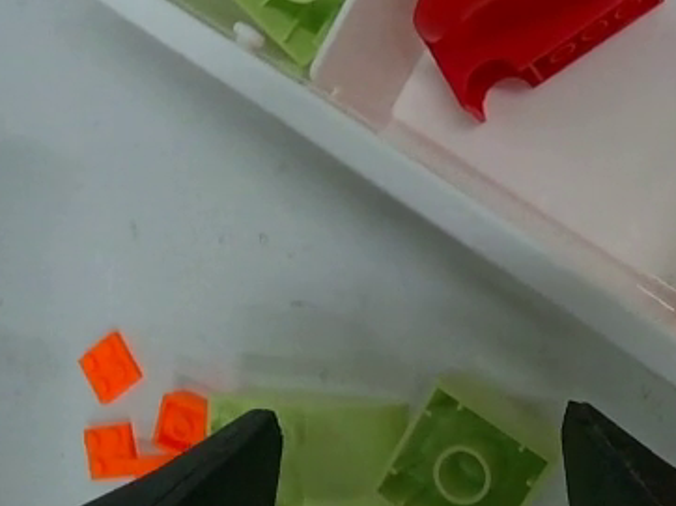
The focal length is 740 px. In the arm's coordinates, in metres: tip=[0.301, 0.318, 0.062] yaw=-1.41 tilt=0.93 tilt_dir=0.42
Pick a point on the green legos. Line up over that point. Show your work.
Green legos: pixel (464, 475)
Where the gripper would land: (445, 414)
Gap right in the image ≈ 0.004 m
Gap up in the image ≈ -0.014 m
Image right, in the arm's axes = (cos(yaw), sin(yaw)) = (cos(-1.41), sin(-1.41)) = (0.160, -0.987)
Image up, in the arm's axes = (-sin(yaw), cos(yaw)) = (0.987, 0.160)
Move = gap right × image right + gap up × image up = 0.004 × (0.160, -0.987) + (-0.014) × (0.987, 0.160) = (-0.013, -0.006) m
New position = tip + move = (0.301, 0.318) + (-0.013, -0.006) = (0.288, 0.312) m
Length of the move = √((-0.013)² + (-0.006)²) = 0.014 m
Lined up before the move (within 0.02 m)? 0.014 < 0.02, so yes
